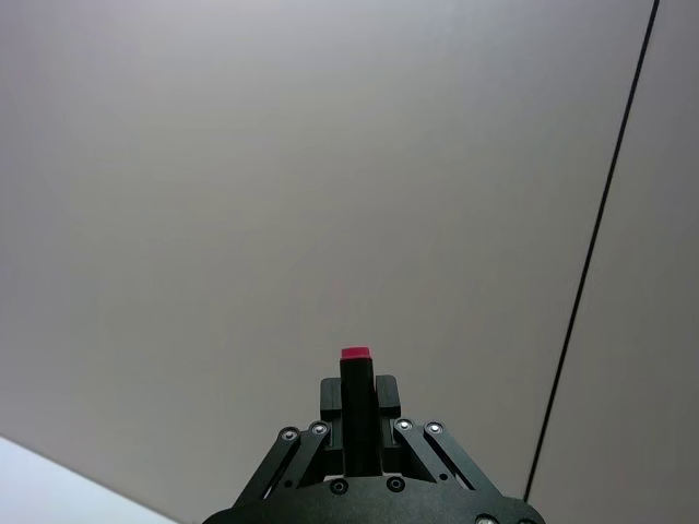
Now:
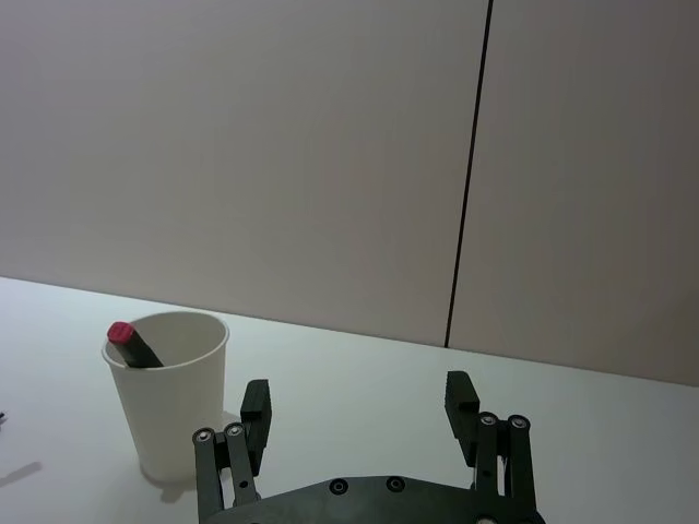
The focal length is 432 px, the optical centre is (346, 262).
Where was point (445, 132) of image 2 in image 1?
[528, 386]
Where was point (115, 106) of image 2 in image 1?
[162, 258]
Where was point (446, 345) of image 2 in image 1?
out of view
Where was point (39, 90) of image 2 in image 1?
[92, 222]
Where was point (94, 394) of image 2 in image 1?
out of view
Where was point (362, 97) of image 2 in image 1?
[437, 322]
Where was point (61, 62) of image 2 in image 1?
[126, 204]
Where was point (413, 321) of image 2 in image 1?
out of view
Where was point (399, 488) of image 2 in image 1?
on the gripper
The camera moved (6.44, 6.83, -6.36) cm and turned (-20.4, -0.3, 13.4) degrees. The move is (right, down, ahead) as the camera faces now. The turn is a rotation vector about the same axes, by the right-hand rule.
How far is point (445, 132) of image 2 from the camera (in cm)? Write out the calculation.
Same point in image 1: (528, 386)
Lens distortion: small
Corrected for the turn = (528, 386) rotated by (20.4, 0.3, -13.4) degrees = (533, 186)
Disparity in x = 533 - 445 = 88 px
Pixels from centre = 533 - 346 = 187 px
Depth = (focal length * move right - pixels from centre * move ahead) / disparity = (432 * 6.44 - 187 * (-6.36)) / 88 = (2782.08 - (-1189.32)) / 88 = 3971.4 / 88 = 45.1 cm
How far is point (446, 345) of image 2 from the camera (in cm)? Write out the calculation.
Same point in image 1: out of view, so can't triangulate
Depth by eye: about 53.4 cm
